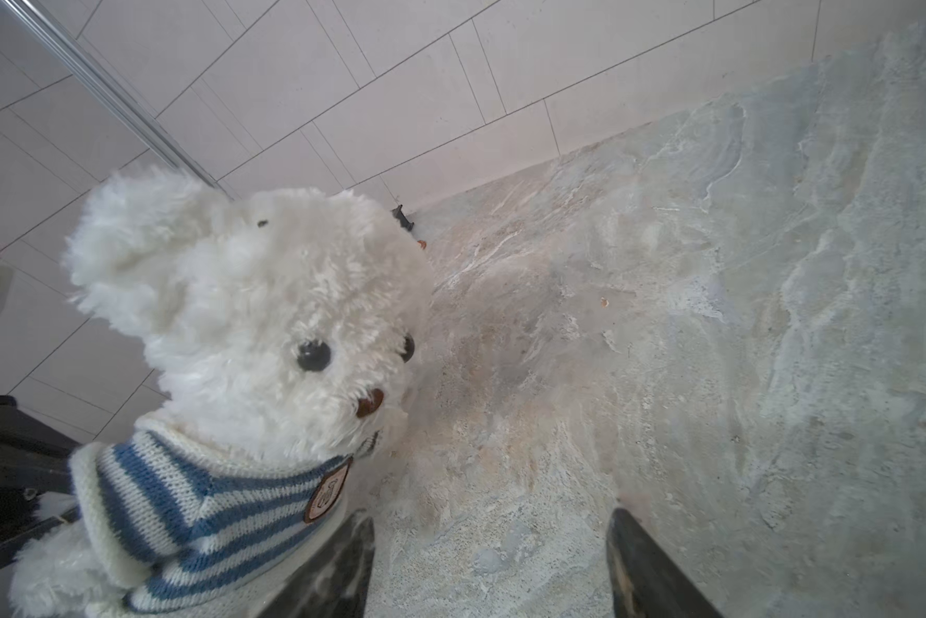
Operator: In this wrist-cam shot, is the round badge seen at column 327, row 490 right of the fingers? Answer yes or no.
Robot: No
Operator: Forward distance along the gripper's pointing direction, fingertips to the round badge seen at column 327, row 490?
Robot: Around 2.8 inches
